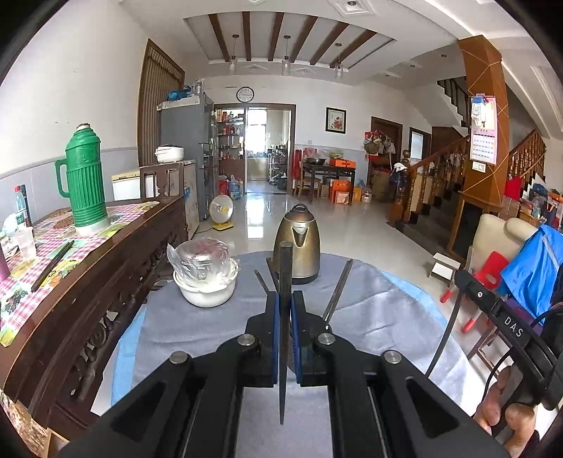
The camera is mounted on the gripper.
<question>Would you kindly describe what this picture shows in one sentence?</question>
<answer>The picture shows a bright room with a grey-covered table bearing a metallic kettle and a white bowl, dark wooden furniture with a green flask on the left, a staircase on the right, and dark gripper parts in the foreground.</answer>
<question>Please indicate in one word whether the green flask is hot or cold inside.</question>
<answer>Unknown</answer>
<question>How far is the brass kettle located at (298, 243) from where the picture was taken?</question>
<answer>~65.9 cm</answer>
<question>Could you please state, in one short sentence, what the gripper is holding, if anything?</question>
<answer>The gripper does not appear to be holding any object.</answer>
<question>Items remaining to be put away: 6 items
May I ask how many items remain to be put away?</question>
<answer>6 items</answer>
